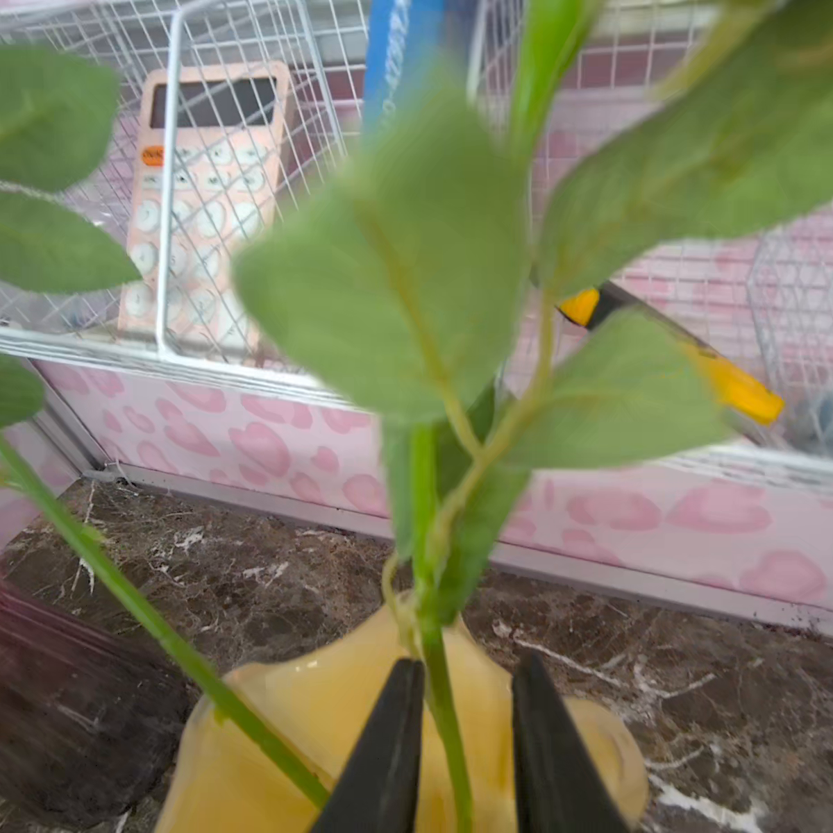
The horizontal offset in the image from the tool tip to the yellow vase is 4.9cm to the left.
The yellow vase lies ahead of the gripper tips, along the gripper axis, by 3.7cm.
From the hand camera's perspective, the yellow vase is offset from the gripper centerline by 5.9cm down.
